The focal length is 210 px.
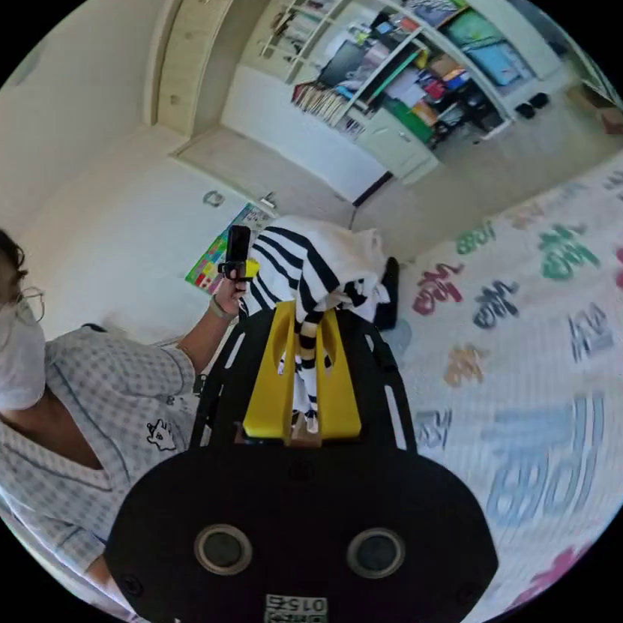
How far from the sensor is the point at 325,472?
44 millimetres

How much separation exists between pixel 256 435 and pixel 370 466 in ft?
0.12

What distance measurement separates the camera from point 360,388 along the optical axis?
0.07 meters

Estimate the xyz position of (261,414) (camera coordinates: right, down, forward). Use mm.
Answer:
(-16, 33, 62)

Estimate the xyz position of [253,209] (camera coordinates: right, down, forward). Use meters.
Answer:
(-0.527, -0.939, 1.766)

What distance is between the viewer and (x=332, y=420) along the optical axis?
0.204ft

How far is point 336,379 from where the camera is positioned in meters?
0.07

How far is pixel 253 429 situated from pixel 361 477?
3.5 cm

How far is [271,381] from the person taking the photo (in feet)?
0.24

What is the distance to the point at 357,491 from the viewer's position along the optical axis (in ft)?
0.13

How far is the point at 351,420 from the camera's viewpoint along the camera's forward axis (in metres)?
0.06

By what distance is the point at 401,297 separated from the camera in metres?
0.44

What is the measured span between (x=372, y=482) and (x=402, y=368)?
34.5 cm

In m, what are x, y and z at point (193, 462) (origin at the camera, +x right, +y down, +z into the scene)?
(-0.031, 0.041, 0.043)

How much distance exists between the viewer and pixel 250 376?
0.07 meters
